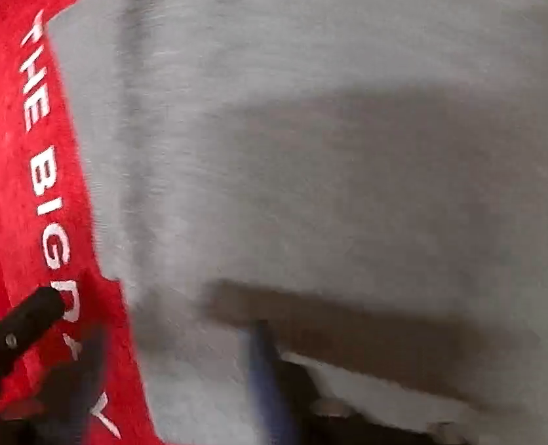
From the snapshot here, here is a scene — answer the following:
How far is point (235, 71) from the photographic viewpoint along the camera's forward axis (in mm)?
139

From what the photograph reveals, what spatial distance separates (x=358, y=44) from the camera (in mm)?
116

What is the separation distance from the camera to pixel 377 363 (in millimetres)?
125

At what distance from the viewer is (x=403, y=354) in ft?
0.395

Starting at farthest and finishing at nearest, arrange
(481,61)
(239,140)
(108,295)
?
1. (108,295)
2. (239,140)
3. (481,61)

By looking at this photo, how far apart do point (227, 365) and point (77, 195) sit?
0.127 metres

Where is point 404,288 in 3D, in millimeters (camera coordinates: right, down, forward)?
(41, 20, 119)

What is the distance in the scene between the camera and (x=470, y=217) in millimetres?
107

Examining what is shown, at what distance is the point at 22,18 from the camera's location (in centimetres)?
22.9

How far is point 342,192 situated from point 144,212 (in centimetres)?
8.9

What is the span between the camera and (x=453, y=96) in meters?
0.105

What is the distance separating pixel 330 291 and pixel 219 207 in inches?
2.01

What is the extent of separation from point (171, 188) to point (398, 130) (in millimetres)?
93

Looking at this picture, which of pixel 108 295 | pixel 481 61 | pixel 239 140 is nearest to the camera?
pixel 481 61

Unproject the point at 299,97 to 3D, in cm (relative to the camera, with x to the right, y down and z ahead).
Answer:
(1.0, -4.1, 12.9)

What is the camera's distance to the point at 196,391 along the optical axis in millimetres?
164

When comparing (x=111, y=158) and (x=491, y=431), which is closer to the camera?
(x=491, y=431)

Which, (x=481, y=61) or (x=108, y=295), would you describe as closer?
(x=481, y=61)

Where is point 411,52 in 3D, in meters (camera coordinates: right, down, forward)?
(0.044, -0.049, 0.109)

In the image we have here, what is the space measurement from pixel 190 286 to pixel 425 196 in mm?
98

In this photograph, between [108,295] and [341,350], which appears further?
[108,295]

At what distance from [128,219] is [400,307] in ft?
0.402

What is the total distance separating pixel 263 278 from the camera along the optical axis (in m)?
0.143
